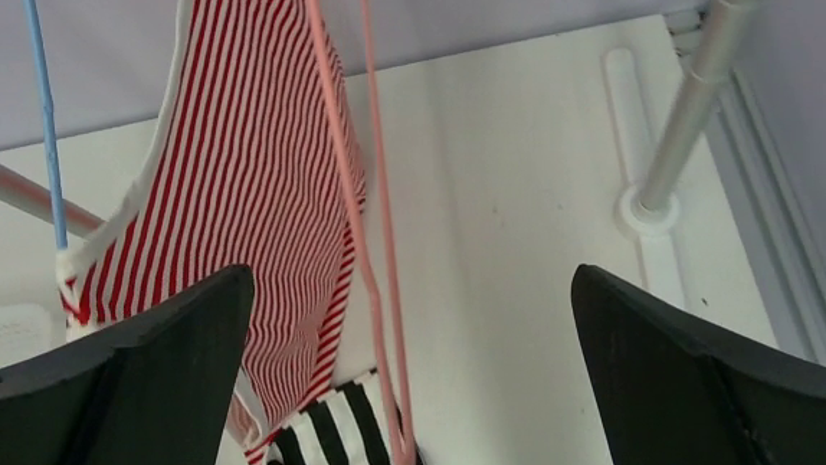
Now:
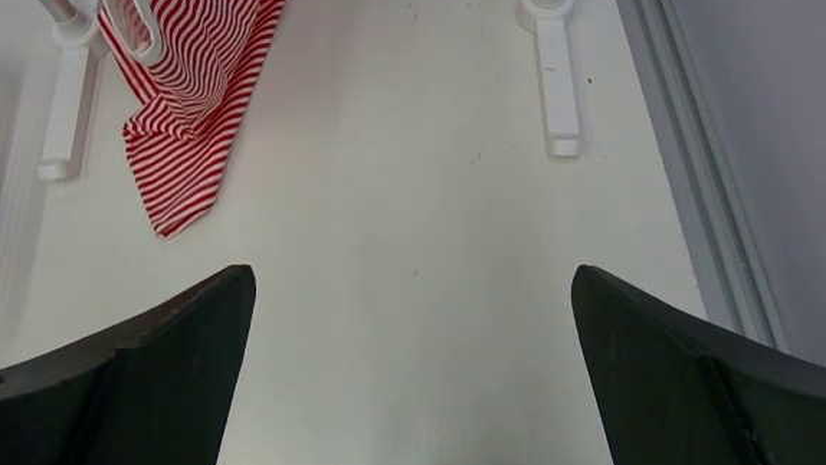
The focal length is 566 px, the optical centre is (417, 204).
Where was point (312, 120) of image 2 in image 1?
[408, 359]
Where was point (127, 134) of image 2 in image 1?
hidden
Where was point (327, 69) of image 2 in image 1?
[416, 295]
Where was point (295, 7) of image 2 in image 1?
[375, 217]
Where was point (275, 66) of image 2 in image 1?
[362, 293]
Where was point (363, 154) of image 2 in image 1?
[464, 402]
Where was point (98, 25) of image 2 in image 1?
hidden
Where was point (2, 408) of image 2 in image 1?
on the gripper
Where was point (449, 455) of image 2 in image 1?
out of view
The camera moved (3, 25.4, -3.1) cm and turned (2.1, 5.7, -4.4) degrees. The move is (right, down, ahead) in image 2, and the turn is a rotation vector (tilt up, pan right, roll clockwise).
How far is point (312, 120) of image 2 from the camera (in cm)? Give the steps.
Match in image 1: (408, 359)
Lens distortion: small
Corrected for the turn = (408, 359) rotated by (-2.1, -5.7, 4.4) degrees = (338, 379)
Shift in y = 379 - 120 = 259 px
Pixels from centre = 379 - 204 = 175 px
Depth = (focal length * move down - pixels from centre * move ahead) / shift = (566 * 25.4 - 175 * (-3.1)) / 259 = (14376.4 - (-542.5)) / 259 = 14918.9 / 259 = 57.6 cm
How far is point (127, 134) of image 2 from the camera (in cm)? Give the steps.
Match in image 1: hidden, so can't triangulate
Depth ≈ 56.6 cm
